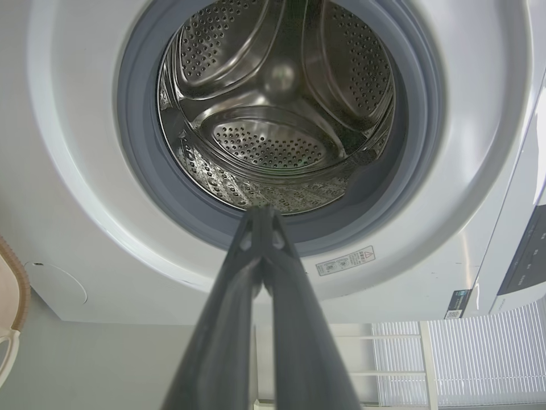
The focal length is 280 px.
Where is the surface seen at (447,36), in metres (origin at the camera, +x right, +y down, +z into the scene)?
(0.155, -0.149, 0.241)

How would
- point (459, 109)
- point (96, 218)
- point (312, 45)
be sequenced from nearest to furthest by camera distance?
point (459, 109), point (96, 218), point (312, 45)

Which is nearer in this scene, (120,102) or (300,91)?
(120,102)

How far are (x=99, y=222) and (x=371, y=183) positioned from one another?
36.2 centimetres

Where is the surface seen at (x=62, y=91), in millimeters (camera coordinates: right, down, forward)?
(-228, -122, 291)

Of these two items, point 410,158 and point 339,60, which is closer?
point 410,158

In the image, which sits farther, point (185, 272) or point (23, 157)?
point (185, 272)

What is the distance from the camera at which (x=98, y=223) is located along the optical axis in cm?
36.9

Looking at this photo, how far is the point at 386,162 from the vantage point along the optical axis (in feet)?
1.09

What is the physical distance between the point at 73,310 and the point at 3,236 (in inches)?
7.08

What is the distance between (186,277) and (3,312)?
0.23m

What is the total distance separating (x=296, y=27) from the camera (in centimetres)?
55.8

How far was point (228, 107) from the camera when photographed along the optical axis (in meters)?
0.67

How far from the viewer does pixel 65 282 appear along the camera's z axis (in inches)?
17.74

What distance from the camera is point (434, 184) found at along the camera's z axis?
12.62 inches

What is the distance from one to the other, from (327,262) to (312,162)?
402 millimetres

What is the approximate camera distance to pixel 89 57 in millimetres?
272

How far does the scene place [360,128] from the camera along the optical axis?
0.67 meters

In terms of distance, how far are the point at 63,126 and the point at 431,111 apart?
401 millimetres

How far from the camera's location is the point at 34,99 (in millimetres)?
279

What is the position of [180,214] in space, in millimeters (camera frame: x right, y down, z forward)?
(-124, 13, 374)

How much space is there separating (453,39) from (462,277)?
0.971 ft

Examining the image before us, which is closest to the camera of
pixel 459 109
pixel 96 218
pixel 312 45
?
pixel 459 109
